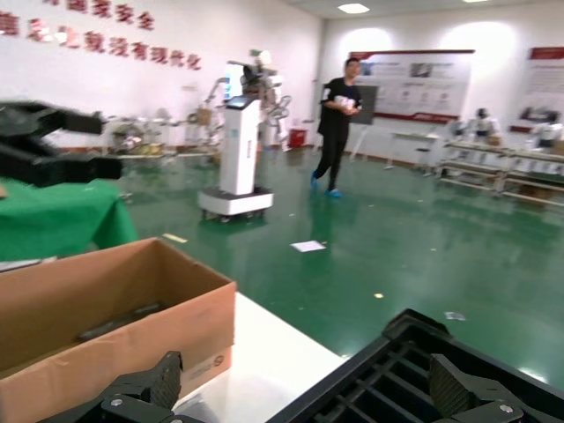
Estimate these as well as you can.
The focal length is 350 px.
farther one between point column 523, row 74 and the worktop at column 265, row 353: Point column 523, row 74.
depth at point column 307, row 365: 61.0 centimeters.
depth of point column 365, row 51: 770.8 centimeters.
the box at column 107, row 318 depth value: 63.8 centimeters.
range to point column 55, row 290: 56.0 centimeters.
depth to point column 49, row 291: 55.3 centimeters.
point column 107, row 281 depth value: 62.3 centimeters.
